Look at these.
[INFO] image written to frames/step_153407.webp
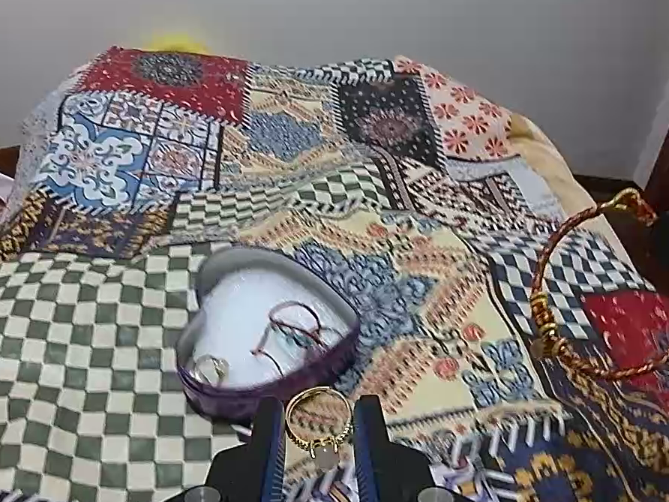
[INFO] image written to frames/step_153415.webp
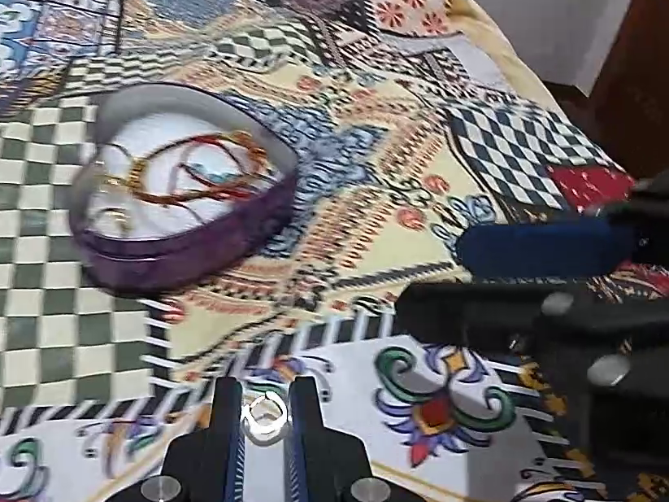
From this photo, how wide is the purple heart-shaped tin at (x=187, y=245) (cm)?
8.9 cm.
